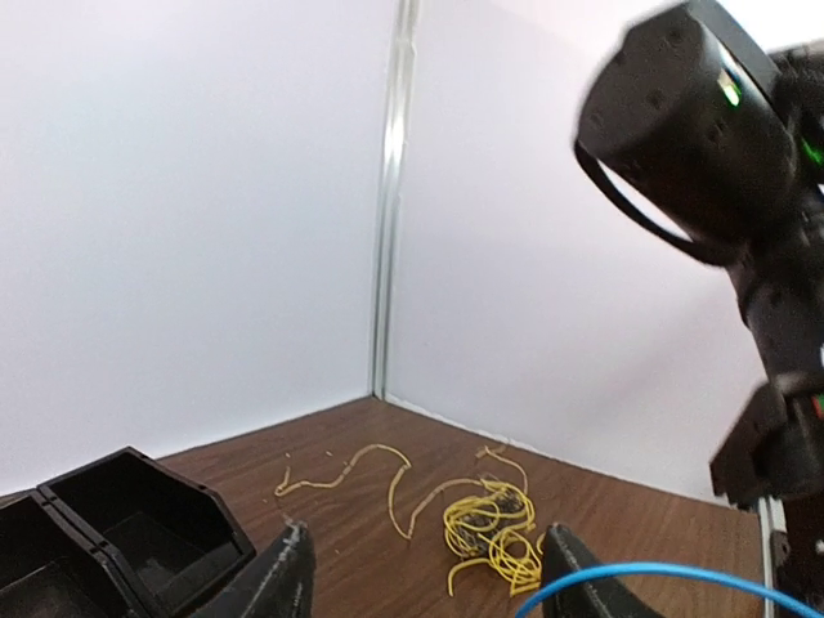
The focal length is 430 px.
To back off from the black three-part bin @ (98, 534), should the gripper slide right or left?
right
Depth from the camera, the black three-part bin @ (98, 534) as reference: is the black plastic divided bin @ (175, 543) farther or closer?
farther
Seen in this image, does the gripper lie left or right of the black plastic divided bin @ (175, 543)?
right
